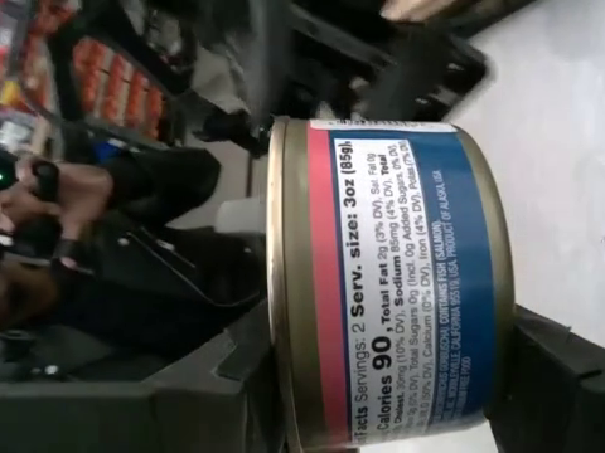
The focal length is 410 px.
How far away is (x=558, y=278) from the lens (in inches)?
16.10

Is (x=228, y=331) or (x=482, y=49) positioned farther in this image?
(x=482, y=49)

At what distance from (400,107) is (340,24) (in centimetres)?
5.3

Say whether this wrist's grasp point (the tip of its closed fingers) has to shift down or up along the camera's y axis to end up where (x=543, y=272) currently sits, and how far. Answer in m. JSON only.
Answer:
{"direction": "down", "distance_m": 0.032}

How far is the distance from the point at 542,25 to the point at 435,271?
57.6 cm

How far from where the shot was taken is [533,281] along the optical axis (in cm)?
42.9

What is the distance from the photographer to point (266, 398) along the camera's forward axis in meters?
0.07

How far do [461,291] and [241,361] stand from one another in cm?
4.0

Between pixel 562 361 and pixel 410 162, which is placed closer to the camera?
pixel 562 361

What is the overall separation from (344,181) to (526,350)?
0.150ft

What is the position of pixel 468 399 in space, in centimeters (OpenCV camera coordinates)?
(3.3, 3.4, 7.7)

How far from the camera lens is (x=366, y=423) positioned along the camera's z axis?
7.8 centimetres

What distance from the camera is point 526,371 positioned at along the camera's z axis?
70 millimetres

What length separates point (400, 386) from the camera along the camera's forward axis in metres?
0.07

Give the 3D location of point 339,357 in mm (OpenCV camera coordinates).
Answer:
(7, 23, 72)

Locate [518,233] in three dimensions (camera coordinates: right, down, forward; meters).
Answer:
(0.254, 0.008, 0.455)

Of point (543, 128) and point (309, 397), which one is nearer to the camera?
point (309, 397)

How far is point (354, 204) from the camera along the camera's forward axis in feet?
0.25

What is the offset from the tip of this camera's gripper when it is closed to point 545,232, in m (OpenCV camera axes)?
(0.250, -0.013, 0.325)

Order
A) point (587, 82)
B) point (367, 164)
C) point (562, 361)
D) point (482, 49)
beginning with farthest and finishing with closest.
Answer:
point (482, 49), point (587, 82), point (367, 164), point (562, 361)

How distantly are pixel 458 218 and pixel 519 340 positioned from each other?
1.01 inches

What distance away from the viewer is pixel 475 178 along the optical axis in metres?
0.08

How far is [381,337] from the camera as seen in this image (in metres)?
0.07

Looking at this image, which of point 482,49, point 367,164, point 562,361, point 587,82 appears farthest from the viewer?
point 482,49

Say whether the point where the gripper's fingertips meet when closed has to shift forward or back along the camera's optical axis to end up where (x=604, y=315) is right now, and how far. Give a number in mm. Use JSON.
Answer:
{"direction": "forward", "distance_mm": 261}

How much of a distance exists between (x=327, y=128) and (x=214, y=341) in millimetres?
48

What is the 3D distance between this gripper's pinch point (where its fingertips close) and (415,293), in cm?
3.6
